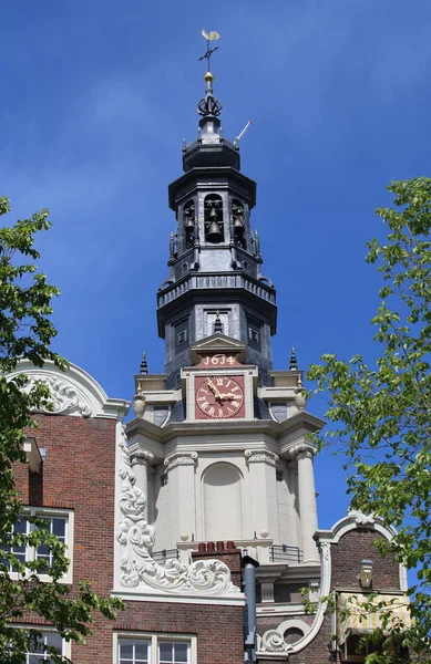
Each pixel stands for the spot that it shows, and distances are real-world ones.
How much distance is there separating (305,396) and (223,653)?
5255mm

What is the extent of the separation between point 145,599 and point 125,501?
2101 mm

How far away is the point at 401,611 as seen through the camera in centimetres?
2955

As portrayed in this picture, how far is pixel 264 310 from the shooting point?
68375 mm

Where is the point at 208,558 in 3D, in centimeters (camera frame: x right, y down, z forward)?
(-13, 456, 2844)

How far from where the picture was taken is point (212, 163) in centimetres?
7362

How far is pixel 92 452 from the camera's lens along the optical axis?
2820cm

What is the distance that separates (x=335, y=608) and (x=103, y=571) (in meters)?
4.52

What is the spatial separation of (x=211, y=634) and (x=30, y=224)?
8.57 meters

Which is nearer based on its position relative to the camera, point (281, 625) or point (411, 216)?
point (411, 216)

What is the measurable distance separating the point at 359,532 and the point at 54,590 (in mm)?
10536

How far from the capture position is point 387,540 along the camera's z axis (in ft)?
93.0

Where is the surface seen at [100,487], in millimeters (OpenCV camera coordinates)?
(-2270, 3067, 27812)

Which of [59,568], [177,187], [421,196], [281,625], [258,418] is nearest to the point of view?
[59,568]

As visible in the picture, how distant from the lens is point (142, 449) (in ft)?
195

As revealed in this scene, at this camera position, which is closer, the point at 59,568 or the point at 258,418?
the point at 59,568

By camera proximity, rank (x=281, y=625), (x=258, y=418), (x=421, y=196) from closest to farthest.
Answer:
(x=421, y=196), (x=281, y=625), (x=258, y=418)

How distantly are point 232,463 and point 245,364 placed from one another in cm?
559

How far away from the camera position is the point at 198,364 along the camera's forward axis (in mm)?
62812

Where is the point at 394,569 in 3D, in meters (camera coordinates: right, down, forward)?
(3.84, 5.09, 30.23)

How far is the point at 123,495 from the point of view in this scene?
27812 mm

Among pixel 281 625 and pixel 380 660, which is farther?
pixel 281 625

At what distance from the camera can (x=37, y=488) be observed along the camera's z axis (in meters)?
27.5
